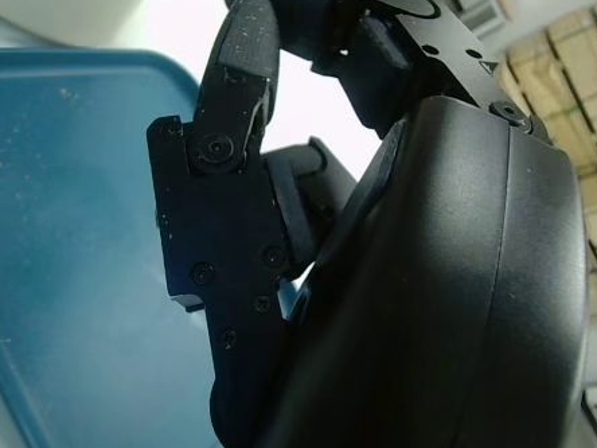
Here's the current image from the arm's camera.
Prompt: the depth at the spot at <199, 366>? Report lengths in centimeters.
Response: 21.7

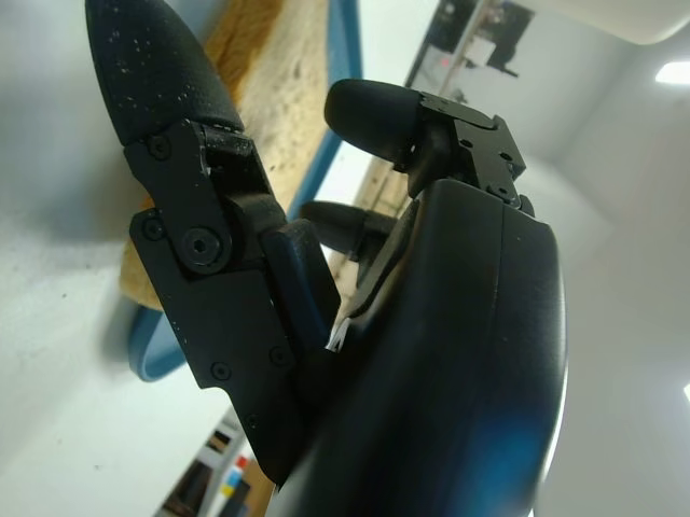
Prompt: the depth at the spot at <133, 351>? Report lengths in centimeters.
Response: 16.0

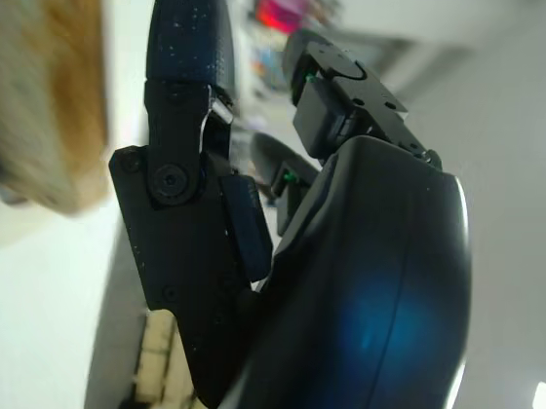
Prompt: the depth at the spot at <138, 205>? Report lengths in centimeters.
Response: 7.5

